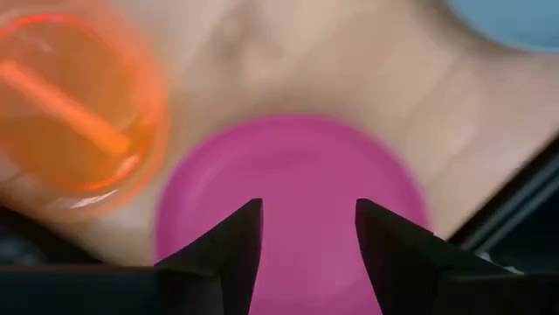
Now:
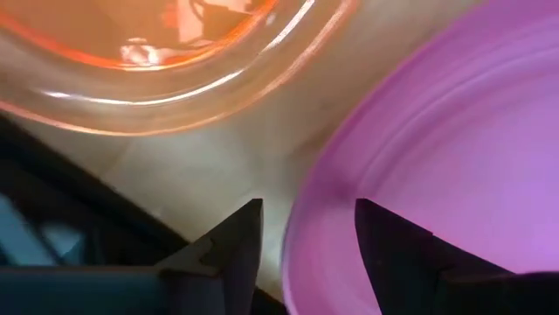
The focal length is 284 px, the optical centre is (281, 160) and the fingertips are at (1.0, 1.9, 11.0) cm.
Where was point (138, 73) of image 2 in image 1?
[94, 190]
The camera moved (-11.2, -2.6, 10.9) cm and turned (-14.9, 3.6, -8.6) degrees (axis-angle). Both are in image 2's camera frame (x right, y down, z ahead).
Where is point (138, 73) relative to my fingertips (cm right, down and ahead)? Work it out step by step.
Same point in image 1: (94, 190)
Lens distortion: too large to triangulate
Estimated depth: about 9.3 cm
Right of the camera = (x - centre x) * depth / focal length = (138 - 281) * 9.3 / 284 = -4.7 cm
Down from the camera = (y - centre y) * depth / focal length = (73 - 160) * 9.3 / 284 = -2.8 cm
Offset = (right, down, depth) - fingertips = (-4.7, -2.8, 9.3) - (1.0, 1.9, 11.0) = (-5.7, -4.7, -1.7) cm
Is that point where the fingertips would close? no
